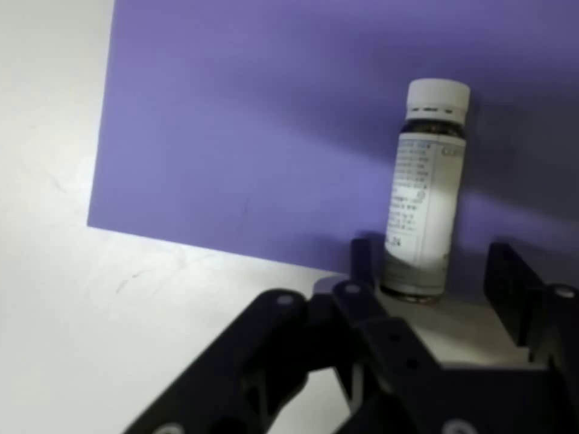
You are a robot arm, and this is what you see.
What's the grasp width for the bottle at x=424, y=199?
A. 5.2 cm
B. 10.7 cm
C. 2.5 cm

C

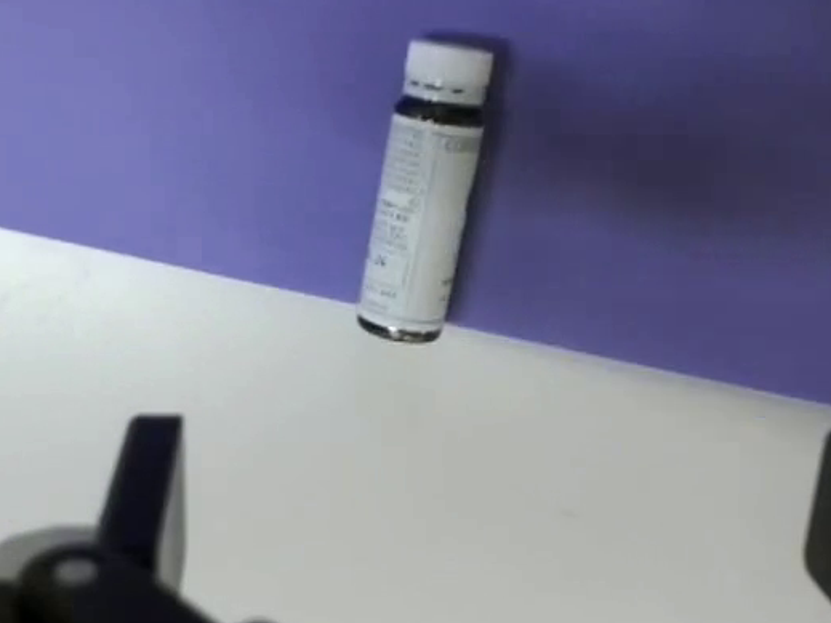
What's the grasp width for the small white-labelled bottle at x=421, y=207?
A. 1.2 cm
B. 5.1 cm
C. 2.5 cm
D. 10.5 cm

C

